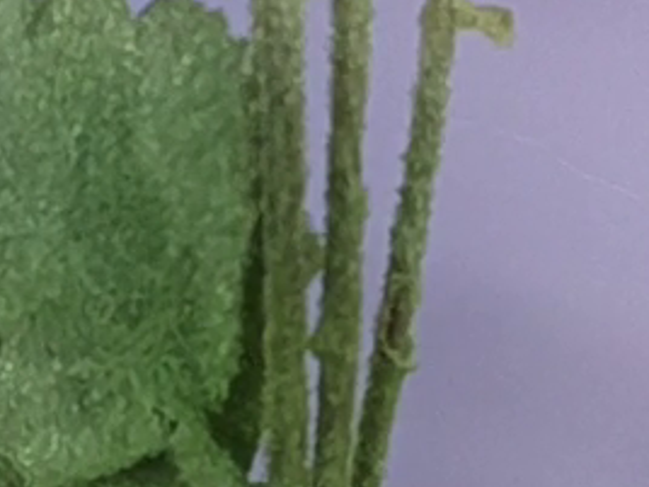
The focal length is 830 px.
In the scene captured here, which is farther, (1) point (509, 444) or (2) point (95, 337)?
(1) point (509, 444)

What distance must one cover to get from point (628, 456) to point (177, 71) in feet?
1.245

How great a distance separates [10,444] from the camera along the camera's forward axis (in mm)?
74

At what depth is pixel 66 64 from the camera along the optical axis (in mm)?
79

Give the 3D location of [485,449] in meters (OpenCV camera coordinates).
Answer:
(0.084, 0.106, 0.413)

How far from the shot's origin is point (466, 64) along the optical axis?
15.35 inches

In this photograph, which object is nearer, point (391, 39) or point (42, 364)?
point (42, 364)

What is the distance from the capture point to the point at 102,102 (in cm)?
7.8

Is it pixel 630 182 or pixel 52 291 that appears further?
pixel 630 182

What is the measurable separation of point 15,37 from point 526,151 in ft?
1.098

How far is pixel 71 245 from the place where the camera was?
7.6cm

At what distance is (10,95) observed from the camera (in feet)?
0.260

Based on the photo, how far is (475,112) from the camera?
39.2 cm

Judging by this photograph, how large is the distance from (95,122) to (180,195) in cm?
1.1

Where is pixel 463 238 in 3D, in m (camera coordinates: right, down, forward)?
(0.068, -0.003, 0.402)

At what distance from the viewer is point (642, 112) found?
37.2 centimetres

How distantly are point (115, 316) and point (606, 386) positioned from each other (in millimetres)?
362

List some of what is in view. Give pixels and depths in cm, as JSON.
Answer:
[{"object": "leaf", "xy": [61, 241], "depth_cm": 7.6}]
